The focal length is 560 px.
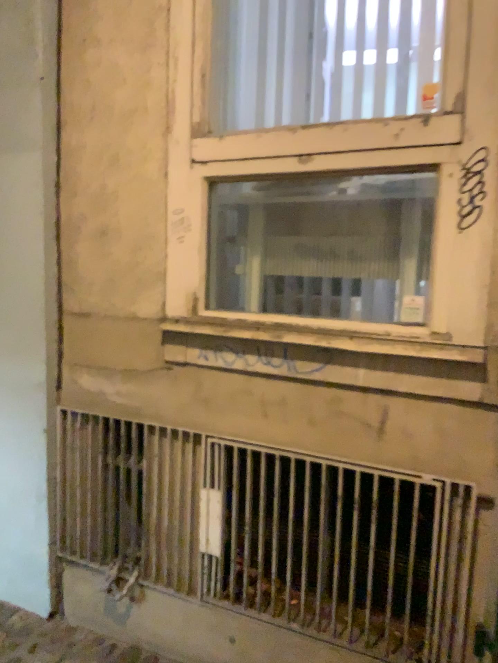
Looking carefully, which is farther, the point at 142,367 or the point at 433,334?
the point at 142,367

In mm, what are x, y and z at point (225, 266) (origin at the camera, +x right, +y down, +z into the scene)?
(-89, -231, 2234)

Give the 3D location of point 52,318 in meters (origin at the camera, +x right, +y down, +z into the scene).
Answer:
(-0.77, -0.02, 2.19)

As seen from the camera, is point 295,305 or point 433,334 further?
point 295,305

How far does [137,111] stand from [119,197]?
298 millimetres

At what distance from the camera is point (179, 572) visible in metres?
2.00

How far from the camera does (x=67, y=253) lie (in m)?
2.13

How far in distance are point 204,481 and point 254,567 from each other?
1.19 feet

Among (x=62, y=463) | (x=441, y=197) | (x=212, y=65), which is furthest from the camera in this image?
(x=62, y=463)

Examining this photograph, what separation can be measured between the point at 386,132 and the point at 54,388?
5.07 feet

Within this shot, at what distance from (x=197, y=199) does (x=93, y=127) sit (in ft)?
1.72

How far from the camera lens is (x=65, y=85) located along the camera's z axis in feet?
6.76

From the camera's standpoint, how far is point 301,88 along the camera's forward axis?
1.93 meters

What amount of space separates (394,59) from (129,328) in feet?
4.02

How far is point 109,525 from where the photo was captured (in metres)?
2.15

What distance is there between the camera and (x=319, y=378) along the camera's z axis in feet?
5.55

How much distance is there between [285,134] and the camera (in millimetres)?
1655

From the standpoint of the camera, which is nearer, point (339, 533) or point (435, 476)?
point (435, 476)

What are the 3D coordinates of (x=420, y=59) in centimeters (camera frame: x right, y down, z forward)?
(48, -73, 154)

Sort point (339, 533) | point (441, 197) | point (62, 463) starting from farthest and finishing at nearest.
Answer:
1. point (62, 463)
2. point (339, 533)
3. point (441, 197)

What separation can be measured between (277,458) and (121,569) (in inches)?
29.3

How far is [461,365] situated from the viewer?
4.86ft

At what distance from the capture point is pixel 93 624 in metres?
2.21
